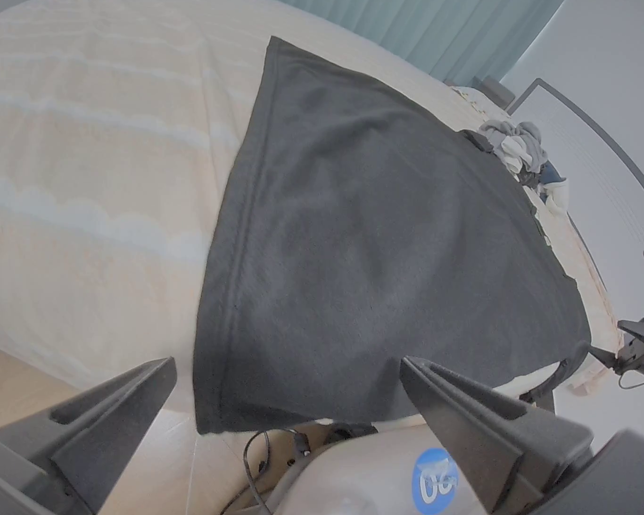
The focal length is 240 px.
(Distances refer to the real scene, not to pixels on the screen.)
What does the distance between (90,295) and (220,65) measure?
0.781ft

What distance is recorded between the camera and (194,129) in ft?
0.431

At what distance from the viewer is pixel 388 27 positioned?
1.151 m

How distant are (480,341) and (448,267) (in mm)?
58

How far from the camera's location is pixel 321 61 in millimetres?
292

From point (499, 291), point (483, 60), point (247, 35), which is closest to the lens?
point (499, 291)

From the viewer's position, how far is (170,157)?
0.113 metres

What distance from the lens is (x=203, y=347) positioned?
0.279ft

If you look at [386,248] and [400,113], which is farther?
[400,113]

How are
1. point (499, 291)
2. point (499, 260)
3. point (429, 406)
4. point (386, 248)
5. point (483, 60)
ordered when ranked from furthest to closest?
point (483, 60) → point (499, 260) → point (499, 291) → point (386, 248) → point (429, 406)

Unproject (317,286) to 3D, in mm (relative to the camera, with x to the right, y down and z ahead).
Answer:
(-2, 14, 113)

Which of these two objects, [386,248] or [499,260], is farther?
[499,260]

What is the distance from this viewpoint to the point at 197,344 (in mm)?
85

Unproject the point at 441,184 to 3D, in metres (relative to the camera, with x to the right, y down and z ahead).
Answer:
(0.128, -0.074, 0.242)

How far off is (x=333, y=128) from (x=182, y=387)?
0.680 feet

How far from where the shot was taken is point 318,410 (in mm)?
96

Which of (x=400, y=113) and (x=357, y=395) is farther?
(x=400, y=113)

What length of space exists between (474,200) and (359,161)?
184 millimetres

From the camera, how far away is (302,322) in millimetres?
104

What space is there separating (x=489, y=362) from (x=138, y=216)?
0.234 m

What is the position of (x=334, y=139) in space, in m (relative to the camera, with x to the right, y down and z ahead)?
(0.012, -0.093, 0.183)

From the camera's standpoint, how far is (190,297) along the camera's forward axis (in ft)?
0.300

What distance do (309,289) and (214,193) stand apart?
6.9 centimetres
